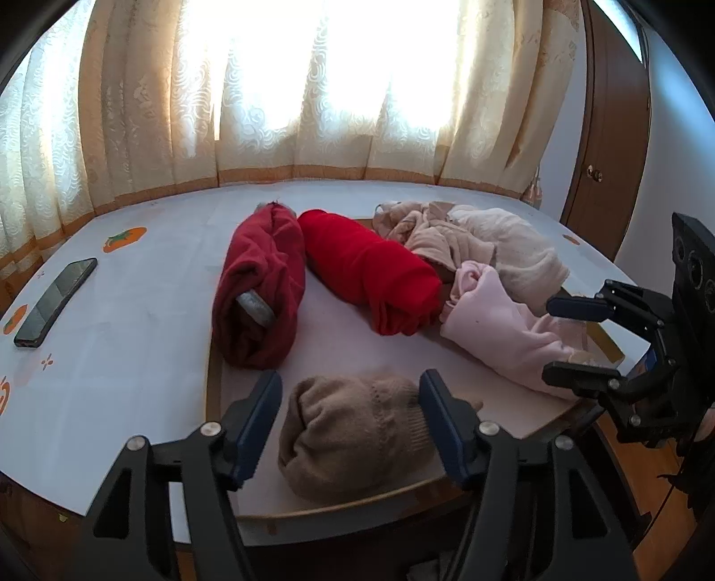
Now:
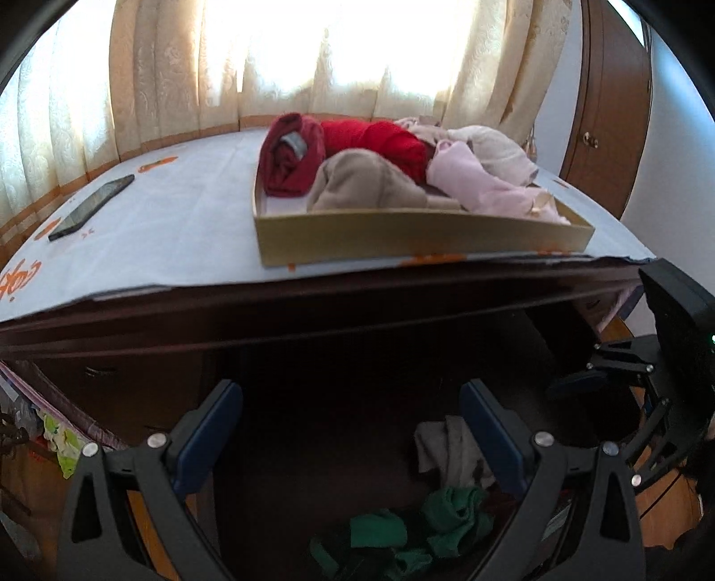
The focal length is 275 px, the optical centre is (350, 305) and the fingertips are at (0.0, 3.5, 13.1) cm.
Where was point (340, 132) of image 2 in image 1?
[328, 237]
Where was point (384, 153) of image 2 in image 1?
[387, 304]
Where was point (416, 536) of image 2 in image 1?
out of view
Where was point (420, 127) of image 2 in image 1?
[431, 230]
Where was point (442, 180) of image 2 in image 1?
[462, 338]
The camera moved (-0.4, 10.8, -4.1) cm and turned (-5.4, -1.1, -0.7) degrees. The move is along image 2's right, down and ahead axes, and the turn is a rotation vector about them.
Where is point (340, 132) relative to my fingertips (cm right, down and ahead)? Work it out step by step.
Match in image 1: (328, 237)
Lens distortion: too large to triangulate
Depth by eye ≈ 23.8 cm
Right of the camera ≈ -0.9 cm
Down from the camera ≈ -17.5 cm
Offset = (right, down, depth) − fingertips = (-0.9, -17.5, 23.8) − (0.0, 3.5, 13.1) = (-0.9, -21.0, 10.7) cm
Is that point where the fingertips would close? no
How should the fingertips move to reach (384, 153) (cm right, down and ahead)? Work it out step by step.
Match in image 1: (387, 304)
Lens distortion: too large to triangulate
Depth by eye ≈ 20.1 cm
Right of the camera ≈ 2.9 cm
Down from the camera ≈ -12.5 cm
Offset = (right, down, depth) − fingertips = (2.9, -12.5, 20.1) − (0.0, 3.5, 13.1) = (2.9, -16.0, 7.0) cm
Is that point where the fingertips would close? no
